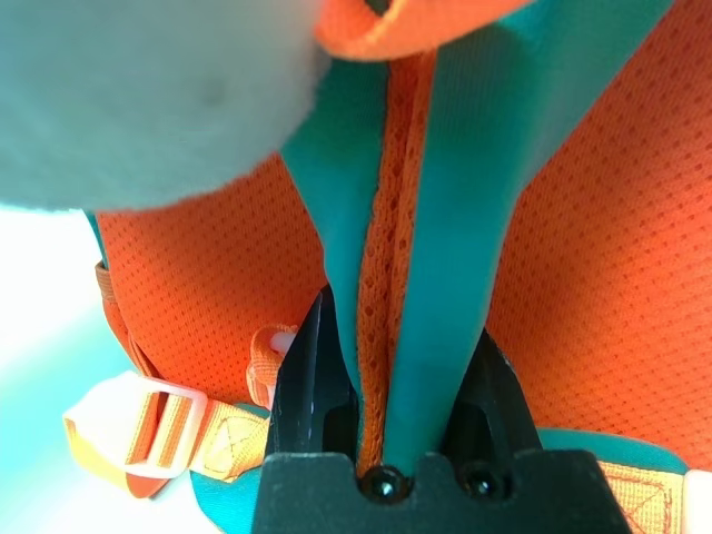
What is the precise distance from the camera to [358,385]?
3.28 inches

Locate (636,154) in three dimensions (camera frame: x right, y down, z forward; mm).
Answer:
(63, -25, 95)

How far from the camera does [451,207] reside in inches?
2.68

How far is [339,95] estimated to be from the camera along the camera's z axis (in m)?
0.067

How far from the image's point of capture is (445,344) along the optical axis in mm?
78

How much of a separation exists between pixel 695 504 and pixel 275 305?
13.2cm

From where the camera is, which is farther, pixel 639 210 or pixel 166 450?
pixel 166 450

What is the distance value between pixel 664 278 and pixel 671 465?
58 millimetres

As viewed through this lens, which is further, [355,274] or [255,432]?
[255,432]

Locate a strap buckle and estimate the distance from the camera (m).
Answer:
(168, 427), 0.152 m

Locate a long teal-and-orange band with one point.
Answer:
(445, 223)

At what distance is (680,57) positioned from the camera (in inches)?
3.41

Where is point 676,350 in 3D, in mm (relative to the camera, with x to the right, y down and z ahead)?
(82, 21, 109)

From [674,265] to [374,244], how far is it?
7.8 centimetres

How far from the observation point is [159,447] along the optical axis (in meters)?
0.157

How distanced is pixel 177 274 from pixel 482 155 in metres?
0.104

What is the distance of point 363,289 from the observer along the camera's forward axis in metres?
0.076

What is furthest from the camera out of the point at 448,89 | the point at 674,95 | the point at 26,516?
the point at 26,516

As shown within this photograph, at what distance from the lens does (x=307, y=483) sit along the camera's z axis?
6.1cm
